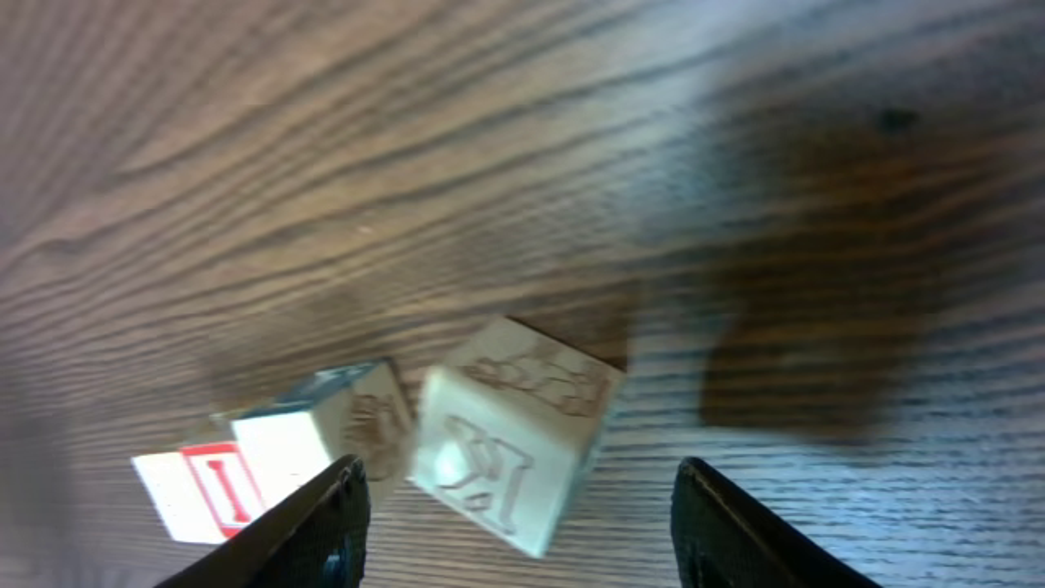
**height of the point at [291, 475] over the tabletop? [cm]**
3.0 centimeters

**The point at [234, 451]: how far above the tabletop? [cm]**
3.0 centimeters

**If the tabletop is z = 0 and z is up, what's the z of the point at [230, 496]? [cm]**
3.0 centimeters

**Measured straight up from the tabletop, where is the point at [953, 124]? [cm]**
0.0 centimeters

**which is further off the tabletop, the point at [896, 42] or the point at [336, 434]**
the point at [336, 434]

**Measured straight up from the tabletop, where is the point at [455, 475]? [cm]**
3.0 centimeters

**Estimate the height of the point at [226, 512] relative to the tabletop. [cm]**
3.0 centimeters

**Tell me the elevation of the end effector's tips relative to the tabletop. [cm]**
2.9 centimeters

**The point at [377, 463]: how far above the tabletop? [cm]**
1.8 centimeters

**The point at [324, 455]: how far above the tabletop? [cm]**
2.9 centimeters

